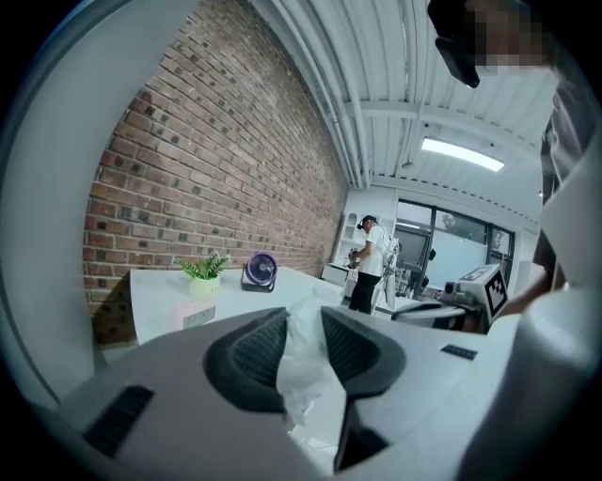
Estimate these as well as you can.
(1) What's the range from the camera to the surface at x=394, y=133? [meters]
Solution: Roughly 1.567 m.
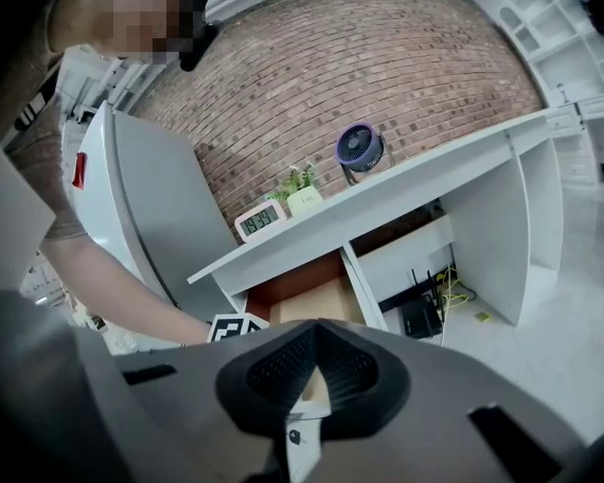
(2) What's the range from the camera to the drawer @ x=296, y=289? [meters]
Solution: Roughly 0.455 m.
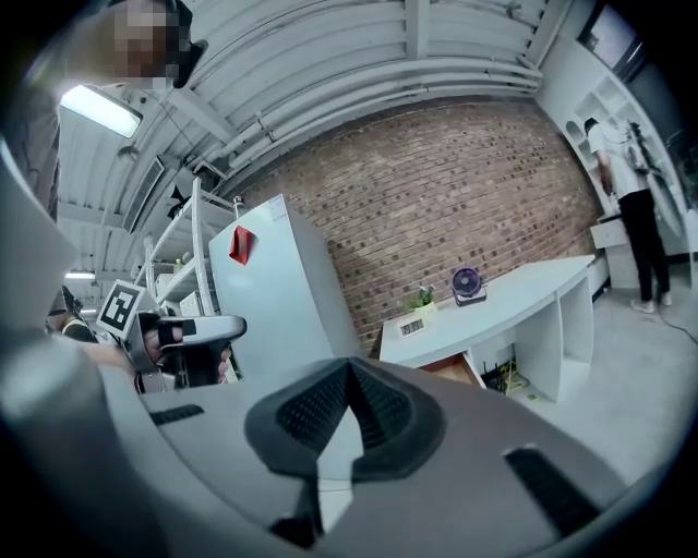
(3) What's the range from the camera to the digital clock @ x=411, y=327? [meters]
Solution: Roughly 0.689 m.
